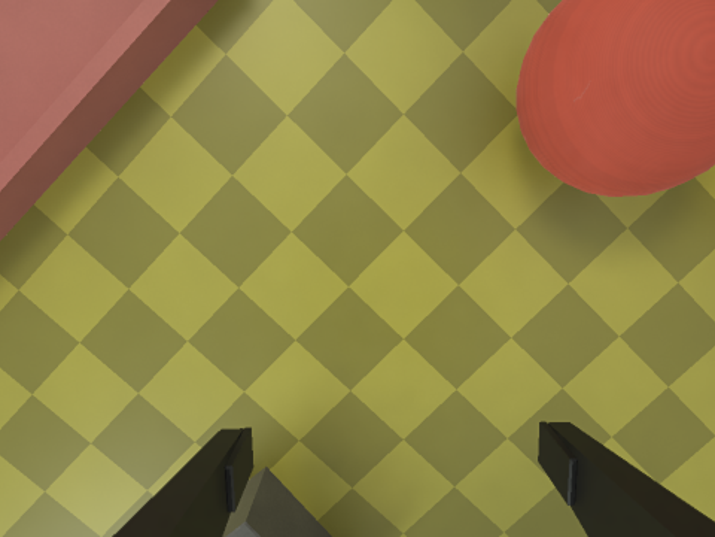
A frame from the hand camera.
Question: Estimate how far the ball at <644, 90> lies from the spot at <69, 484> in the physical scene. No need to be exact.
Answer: 0.21 meters

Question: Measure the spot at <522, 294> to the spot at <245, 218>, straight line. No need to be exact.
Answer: 0.10 meters

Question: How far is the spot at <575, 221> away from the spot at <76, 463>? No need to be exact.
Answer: 0.20 meters

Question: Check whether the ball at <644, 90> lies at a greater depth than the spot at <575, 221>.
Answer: no

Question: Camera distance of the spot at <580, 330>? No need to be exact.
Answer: 0.16 meters

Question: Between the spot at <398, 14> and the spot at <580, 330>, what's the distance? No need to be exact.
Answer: 0.12 meters

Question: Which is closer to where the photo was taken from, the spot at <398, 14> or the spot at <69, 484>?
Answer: the spot at <398, 14>

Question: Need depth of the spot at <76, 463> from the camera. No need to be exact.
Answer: 0.17 meters

